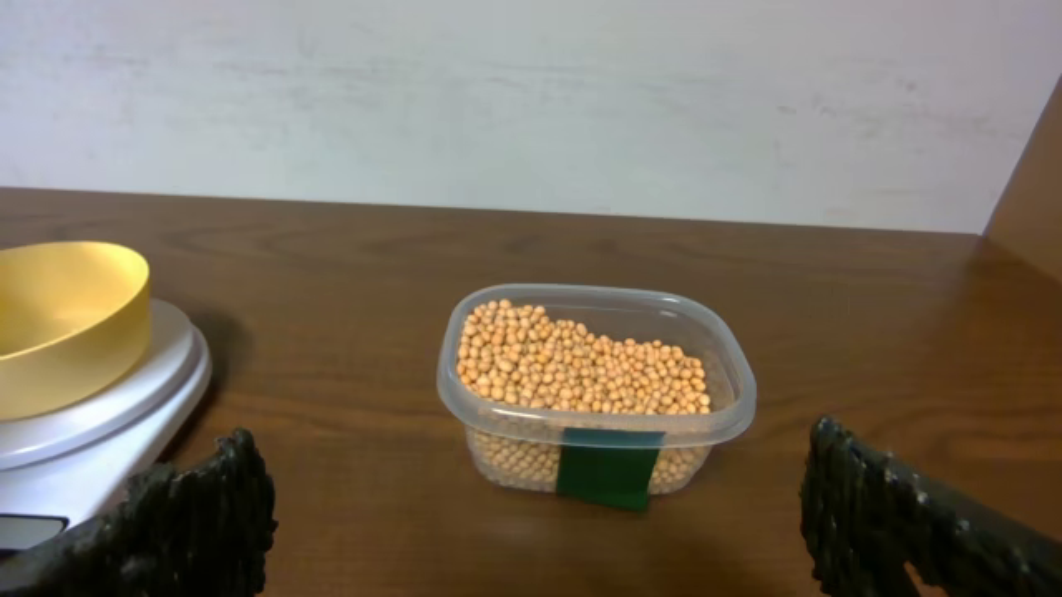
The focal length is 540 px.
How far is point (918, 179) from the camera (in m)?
0.64
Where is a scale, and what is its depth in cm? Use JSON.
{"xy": [75, 448], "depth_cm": 26.6}
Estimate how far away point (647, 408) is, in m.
0.28
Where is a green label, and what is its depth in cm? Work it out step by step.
Position in the image: (603, 478)
Edge pixels: (561, 459), (650, 472)
Apparent size = √((650 − 561)² + (472 − 459)²) = 90 px
Physical size ≈ 4.5 cm
Distance from the camera = focal length × physical size / apparent size = 540 × 4.5 / 90 = 27.0 cm
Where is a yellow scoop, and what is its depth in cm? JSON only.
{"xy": [57, 347], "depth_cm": 24.7}
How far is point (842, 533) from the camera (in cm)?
8.6
